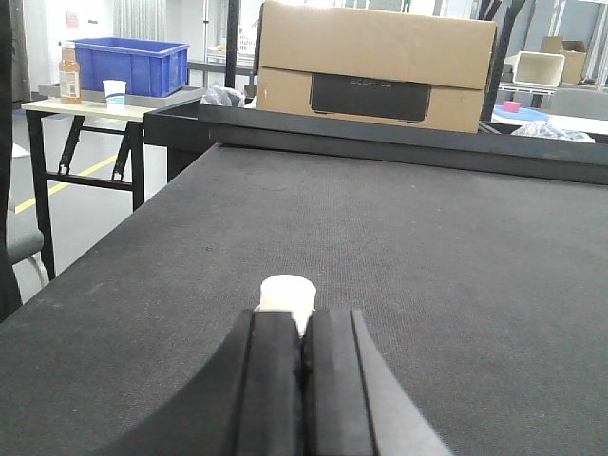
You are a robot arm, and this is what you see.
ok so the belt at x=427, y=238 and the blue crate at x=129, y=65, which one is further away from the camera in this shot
the blue crate
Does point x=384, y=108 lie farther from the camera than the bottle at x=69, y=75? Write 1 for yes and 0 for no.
0
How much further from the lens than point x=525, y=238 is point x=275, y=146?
35.2 centimeters
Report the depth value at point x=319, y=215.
63.4 centimeters
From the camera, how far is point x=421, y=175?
86.5 centimeters
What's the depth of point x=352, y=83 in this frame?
102.2 centimeters
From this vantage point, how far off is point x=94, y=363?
31.6 centimeters
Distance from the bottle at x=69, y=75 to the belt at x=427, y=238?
148.6 centimeters
